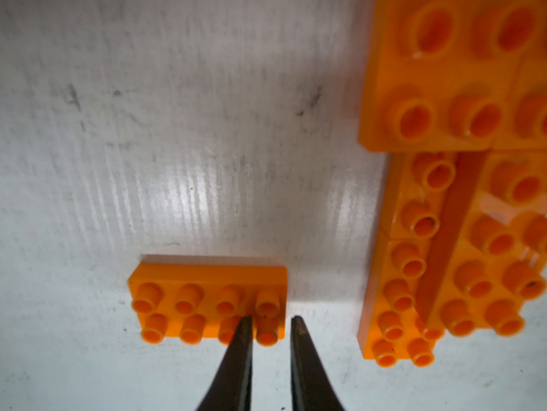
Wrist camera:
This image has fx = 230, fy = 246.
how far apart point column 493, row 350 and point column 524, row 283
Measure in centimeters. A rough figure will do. ~8 cm.
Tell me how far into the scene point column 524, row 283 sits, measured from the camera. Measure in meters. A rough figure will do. ~0.08 m.
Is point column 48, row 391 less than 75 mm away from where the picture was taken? Nope.
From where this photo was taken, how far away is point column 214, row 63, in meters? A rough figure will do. ~0.07 m.
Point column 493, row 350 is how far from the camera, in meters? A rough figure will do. ~0.13 m.
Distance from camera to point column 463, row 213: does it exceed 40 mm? Yep.
